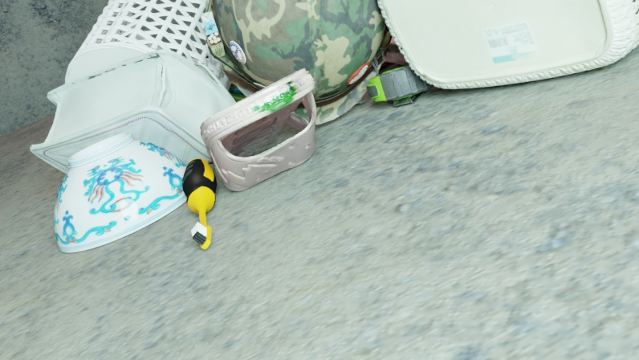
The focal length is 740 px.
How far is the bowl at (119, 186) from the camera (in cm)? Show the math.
Edges: (53, 222), (185, 166)
Actual span ≈ 13.8 cm
Span in pixels = sqrt((185 - 53)^2 + (222 - 166)^2) = 143 px
Distance = focal length * actual span / span in pixels = 740 * 13.8 / 143 = 71.4 cm
